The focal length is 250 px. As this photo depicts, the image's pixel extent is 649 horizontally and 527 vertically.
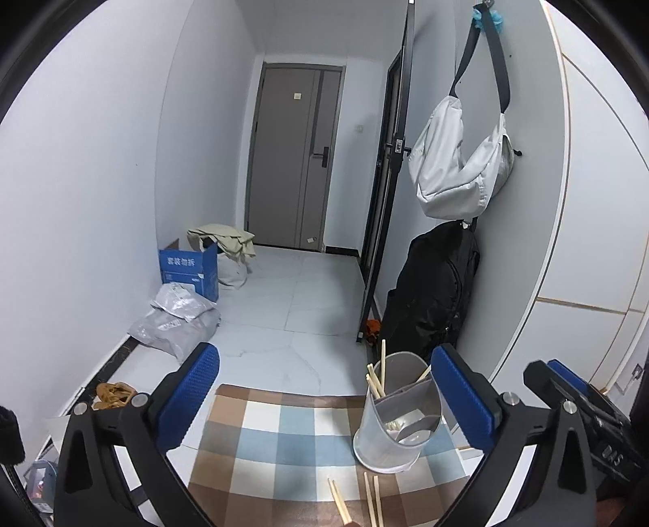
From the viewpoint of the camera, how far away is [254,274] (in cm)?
192.3

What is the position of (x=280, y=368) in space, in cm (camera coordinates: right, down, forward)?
(-19.3, 41.0, 105.8)

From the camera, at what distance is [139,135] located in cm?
76.6

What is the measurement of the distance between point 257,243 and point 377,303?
1626mm

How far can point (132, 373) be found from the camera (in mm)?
800

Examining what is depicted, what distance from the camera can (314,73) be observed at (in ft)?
6.25

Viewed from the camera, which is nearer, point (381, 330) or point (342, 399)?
point (342, 399)

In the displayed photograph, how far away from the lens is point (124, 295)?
34.56 inches

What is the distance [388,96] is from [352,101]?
1.395 feet

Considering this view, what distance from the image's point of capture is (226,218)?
2199 millimetres

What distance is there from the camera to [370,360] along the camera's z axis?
3.868ft

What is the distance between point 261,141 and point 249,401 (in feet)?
8.10

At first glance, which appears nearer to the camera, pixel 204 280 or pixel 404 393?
pixel 404 393

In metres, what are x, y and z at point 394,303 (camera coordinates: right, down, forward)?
(0.213, 0.080, 0.729)

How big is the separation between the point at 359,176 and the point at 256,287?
149.3 cm

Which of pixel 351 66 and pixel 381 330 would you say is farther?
pixel 351 66

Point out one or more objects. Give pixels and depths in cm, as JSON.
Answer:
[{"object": "checked cloth", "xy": [283, 442], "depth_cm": 34.3}, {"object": "divided metal holder", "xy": [400, 418], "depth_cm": 32.0}]

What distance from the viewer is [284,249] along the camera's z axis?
8.588 ft
